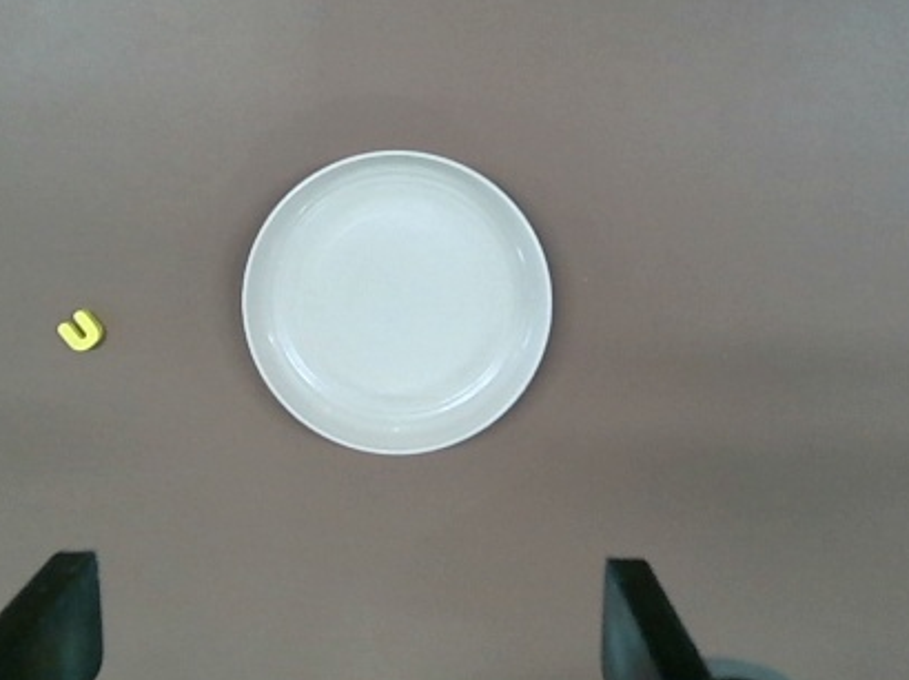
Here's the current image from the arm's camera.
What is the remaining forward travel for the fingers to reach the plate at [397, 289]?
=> 0.408 m forward.
